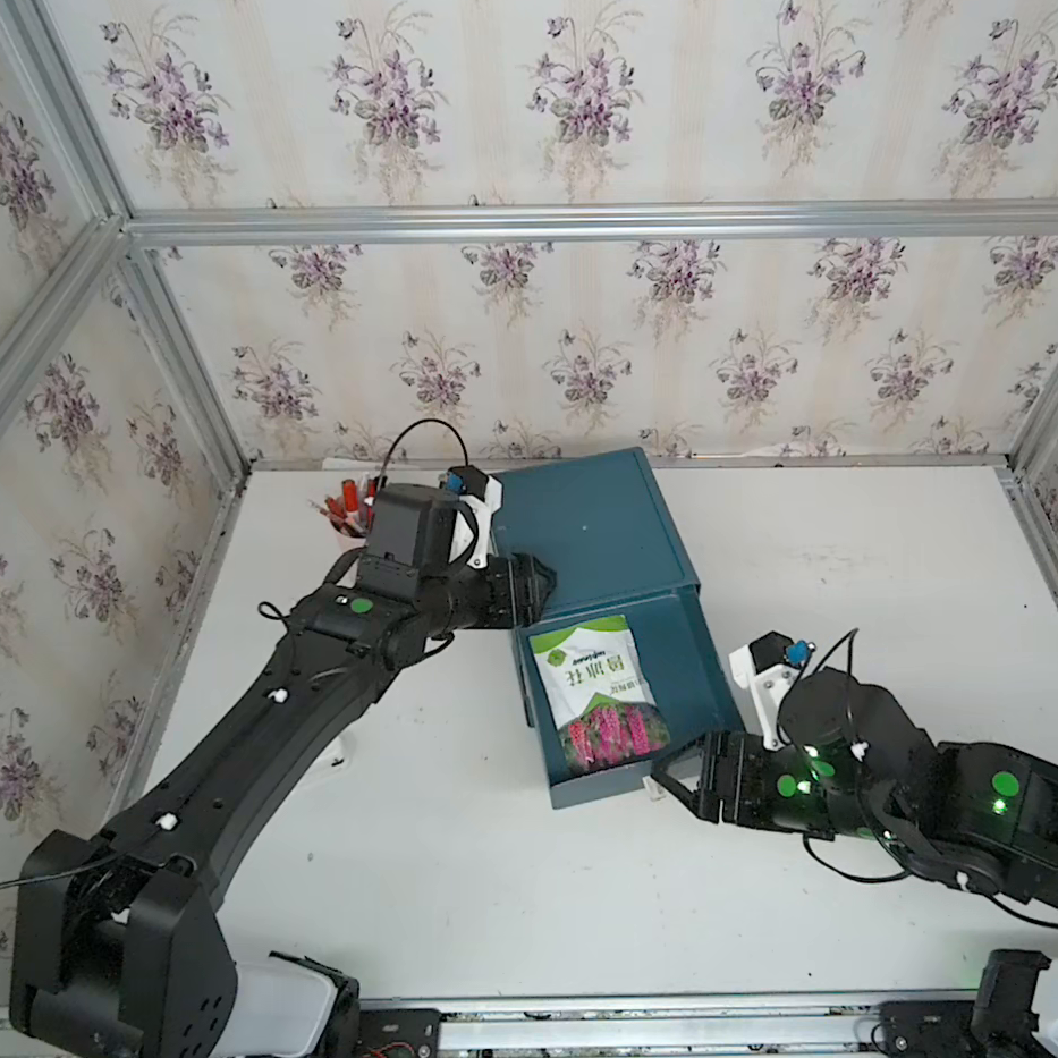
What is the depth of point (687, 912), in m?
0.83
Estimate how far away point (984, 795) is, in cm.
49.2
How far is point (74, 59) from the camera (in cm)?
83.3
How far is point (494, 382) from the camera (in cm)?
115.6
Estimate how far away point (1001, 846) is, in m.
0.47
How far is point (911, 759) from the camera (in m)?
0.51
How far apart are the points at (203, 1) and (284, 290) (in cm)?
31.8
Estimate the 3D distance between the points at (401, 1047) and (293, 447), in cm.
81.9
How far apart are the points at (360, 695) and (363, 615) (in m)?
0.06
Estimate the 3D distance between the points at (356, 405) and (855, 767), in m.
0.90
